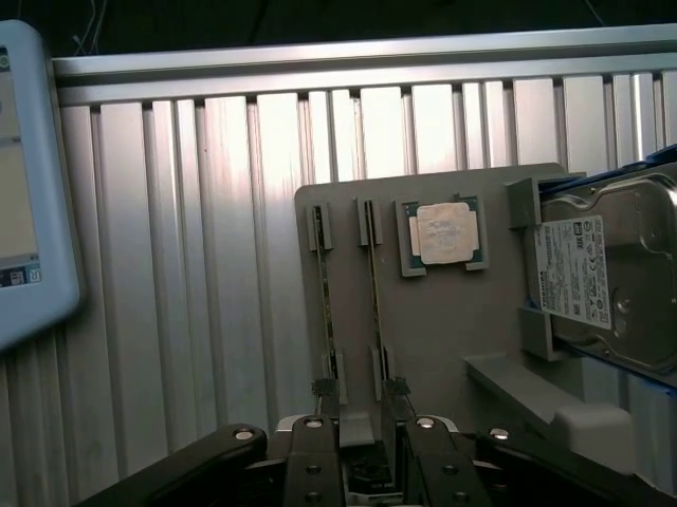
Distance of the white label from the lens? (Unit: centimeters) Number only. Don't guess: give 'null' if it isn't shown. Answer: 25.3
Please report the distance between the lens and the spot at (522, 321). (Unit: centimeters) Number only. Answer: 31.3
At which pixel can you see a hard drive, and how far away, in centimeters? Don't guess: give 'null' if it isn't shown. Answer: (619, 264), 21.0cm
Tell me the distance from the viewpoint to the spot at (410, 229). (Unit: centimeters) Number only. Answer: 30.2
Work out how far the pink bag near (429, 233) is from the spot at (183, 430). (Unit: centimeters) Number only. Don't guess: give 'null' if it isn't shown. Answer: null
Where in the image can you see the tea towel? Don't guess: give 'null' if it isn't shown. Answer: null
